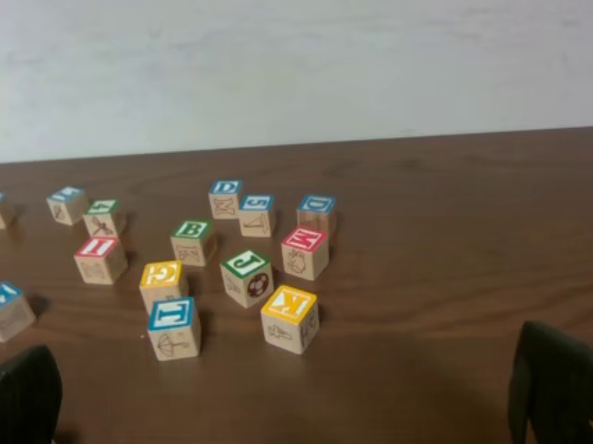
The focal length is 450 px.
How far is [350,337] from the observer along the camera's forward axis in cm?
32.3

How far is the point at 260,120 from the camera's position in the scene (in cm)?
60.9

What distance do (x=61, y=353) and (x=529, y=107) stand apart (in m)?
0.593

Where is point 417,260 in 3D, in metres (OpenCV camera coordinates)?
(0.102, 0.032, 0.389)

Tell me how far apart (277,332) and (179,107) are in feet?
1.310

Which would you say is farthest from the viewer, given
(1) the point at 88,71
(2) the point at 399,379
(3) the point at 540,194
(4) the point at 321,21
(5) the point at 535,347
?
(1) the point at 88,71

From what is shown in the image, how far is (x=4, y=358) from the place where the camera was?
32.7 centimetres

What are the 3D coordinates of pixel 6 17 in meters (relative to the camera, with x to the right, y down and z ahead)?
(-0.370, -0.261, 0.544)

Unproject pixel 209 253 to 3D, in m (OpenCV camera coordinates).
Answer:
(-0.081, 0.028, 0.412)

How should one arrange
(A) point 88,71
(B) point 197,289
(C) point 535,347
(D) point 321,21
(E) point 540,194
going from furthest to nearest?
(A) point 88,71
(D) point 321,21
(E) point 540,194
(B) point 197,289
(C) point 535,347

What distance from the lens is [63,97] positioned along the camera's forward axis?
598 mm

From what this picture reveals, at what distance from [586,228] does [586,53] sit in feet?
0.881

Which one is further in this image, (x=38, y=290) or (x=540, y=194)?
(x=540, y=194)

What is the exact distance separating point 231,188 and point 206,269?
0.327 feet

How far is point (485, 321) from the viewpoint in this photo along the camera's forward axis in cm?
32.7

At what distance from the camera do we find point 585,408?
7.3 cm

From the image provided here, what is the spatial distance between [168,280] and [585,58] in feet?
1.810

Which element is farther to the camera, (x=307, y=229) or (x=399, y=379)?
(x=307, y=229)

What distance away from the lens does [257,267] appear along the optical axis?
349mm

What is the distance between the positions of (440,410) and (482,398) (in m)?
0.026

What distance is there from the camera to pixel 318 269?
0.380 m

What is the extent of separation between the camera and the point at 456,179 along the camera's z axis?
50.1 cm

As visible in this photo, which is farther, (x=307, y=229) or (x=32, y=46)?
(x=32, y=46)
